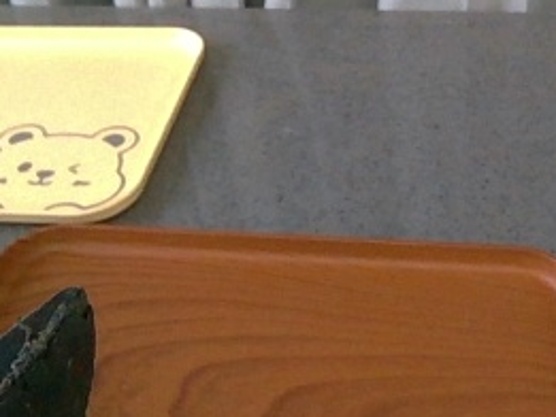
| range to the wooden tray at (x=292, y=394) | 39.6 cm |
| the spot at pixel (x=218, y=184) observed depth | 52.7 cm |
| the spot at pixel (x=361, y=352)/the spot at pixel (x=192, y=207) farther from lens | The spot at pixel (x=192, y=207) |
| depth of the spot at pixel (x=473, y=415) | 37.7 cm |
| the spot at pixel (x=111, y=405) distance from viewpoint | 40.3 cm |
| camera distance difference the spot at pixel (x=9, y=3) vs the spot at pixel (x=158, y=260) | 30.0 cm |
